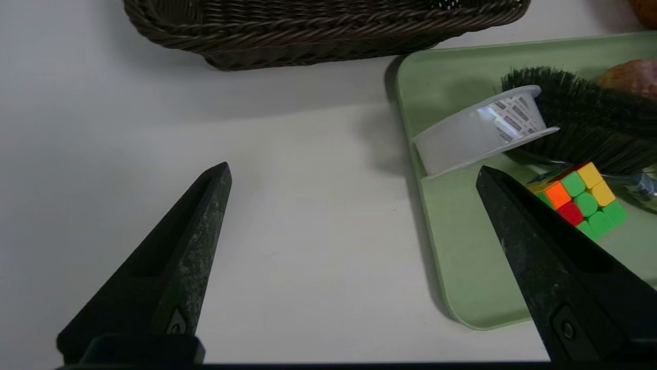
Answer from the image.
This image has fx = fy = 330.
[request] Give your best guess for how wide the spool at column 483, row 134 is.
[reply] 0.04 meters
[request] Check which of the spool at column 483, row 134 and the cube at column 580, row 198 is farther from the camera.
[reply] The cube
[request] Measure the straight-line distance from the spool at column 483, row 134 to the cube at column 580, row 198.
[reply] 0.12 meters
